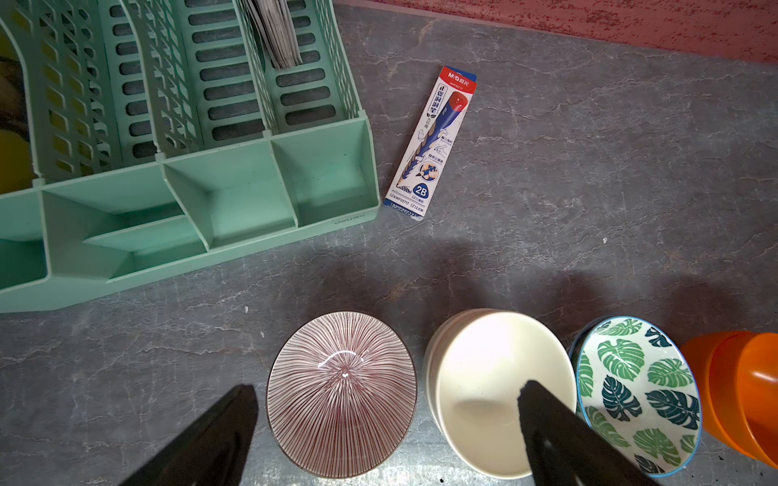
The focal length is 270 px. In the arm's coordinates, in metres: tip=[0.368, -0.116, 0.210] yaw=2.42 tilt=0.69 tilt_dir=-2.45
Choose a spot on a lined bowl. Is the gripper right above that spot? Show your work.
Lined bowl: pixel (341, 391)
Spot straight below the gripper: (364, 338)
Gap right in the picture ≈ -0.019 m
Gap up in the picture ≈ -0.045 m
Picture right, in the arm's axes = (cos(yaw), sin(yaw)) = (cos(2.42), sin(2.42)) = (-0.751, 0.661)
Picture up, in the arm's axes = (-sin(yaw), cos(yaw)) = (-0.661, -0.751)
Move = gap right × picture right + gap up × picture up = -0.019 × (-0.751, 0.661) + (-0.045) × (-0.661, -0.751) = (0.044, 0.021) m
Target = tip + move = (0.368, -0.116) + (0.044, 0.021) = (0.412, -0.095) m
Length of the move = √(0.044² + 0.021²) = 0.049 m
Lined up (within 0.02 m)? 0.049 ≥ 0.02, so no
